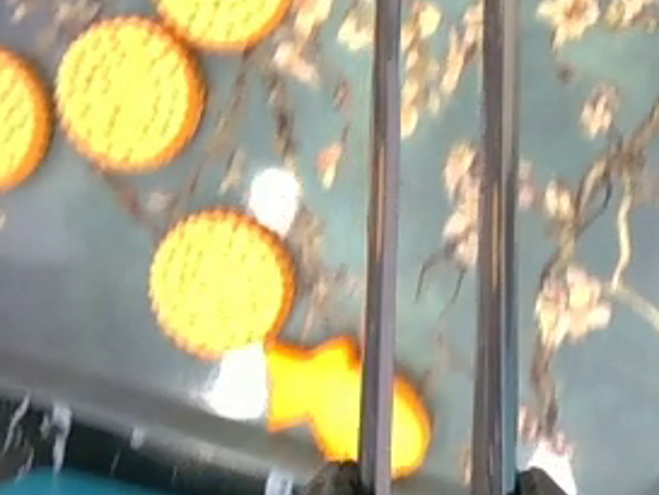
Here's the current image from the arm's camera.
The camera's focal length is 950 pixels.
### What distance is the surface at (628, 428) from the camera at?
Roughly 0.30 meters

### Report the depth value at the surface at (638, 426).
Roughly 0.30 meters

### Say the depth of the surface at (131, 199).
Roughly 0.34 meters

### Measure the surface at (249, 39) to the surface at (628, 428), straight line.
Roughly 0.18 meters

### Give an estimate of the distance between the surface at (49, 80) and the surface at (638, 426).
Roughly 0.23 meters

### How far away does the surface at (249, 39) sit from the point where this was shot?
Roughly 0.32 meters

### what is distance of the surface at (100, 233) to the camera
Roughly 0.34 meters

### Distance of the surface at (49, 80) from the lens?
Roughly 0.34 meters

